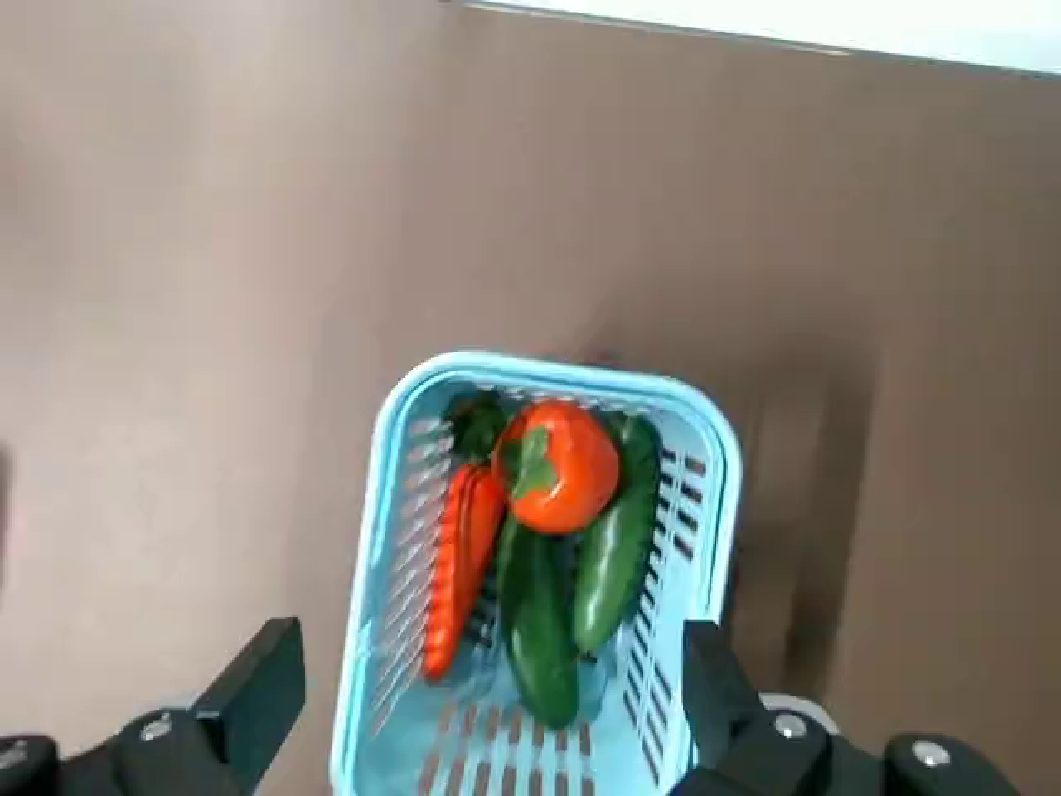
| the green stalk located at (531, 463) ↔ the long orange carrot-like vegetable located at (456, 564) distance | 4.1 inches |
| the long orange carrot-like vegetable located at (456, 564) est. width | 1.4 inches |
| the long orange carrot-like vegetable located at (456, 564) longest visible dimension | 6.6 inches |
